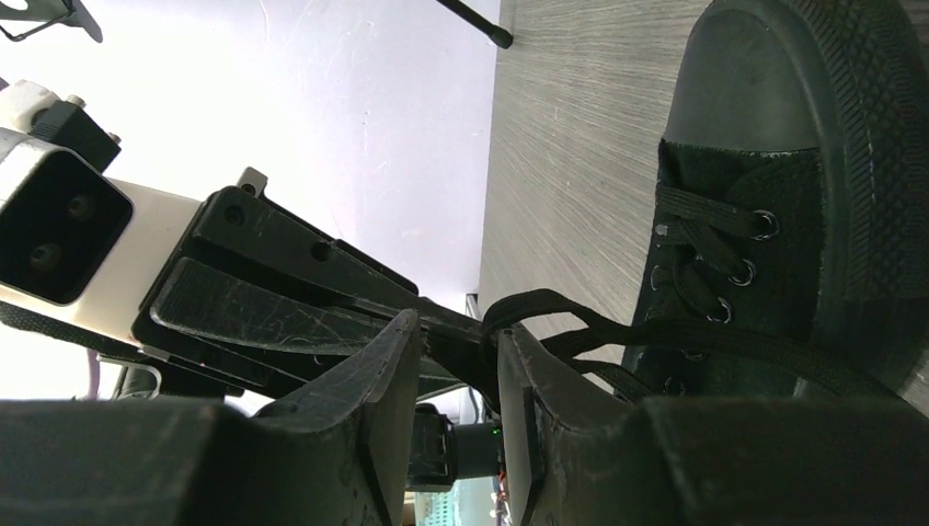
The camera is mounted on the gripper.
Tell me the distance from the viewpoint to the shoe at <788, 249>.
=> Its depth is about 5.2 inches.
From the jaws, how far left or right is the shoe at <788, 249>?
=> Maybe 3.7 inches to the right.
